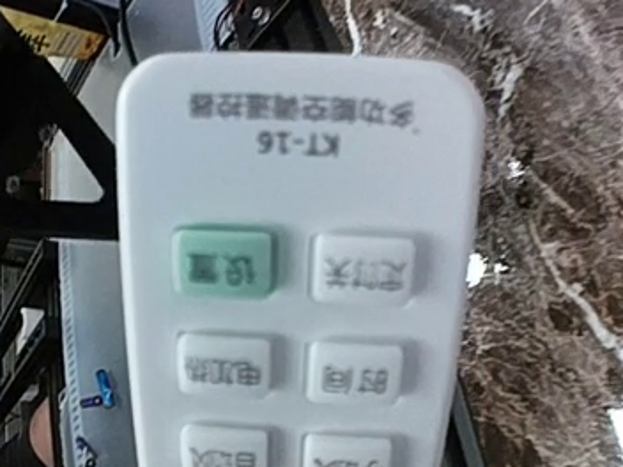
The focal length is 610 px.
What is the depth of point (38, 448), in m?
0.80
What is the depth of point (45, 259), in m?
0.74
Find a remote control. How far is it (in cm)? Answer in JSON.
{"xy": [298, 188], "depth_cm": 5.7}
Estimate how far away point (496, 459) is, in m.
0.24
